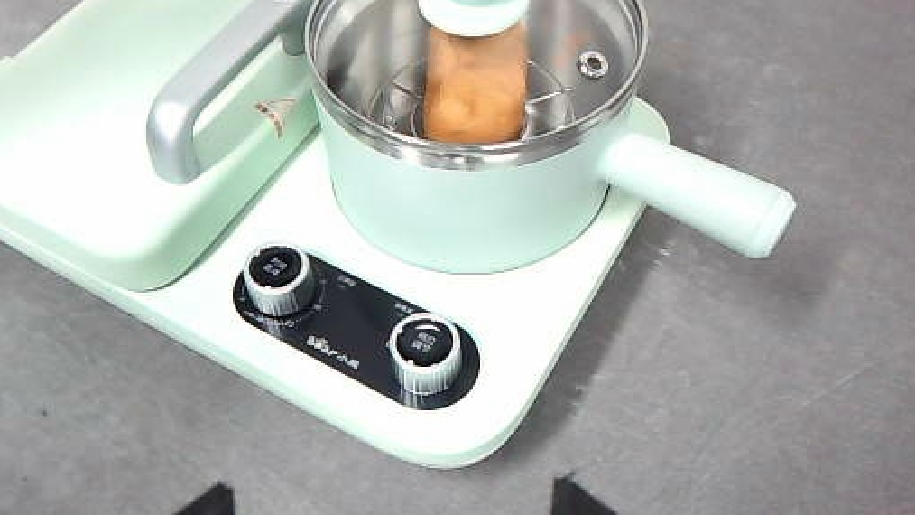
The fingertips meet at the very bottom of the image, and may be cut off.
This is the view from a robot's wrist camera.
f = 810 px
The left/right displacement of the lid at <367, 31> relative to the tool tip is 0.011 m left.
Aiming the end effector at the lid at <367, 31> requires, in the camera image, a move up.
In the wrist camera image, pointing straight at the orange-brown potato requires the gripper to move up.
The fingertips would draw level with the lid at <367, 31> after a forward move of 0.335 m.
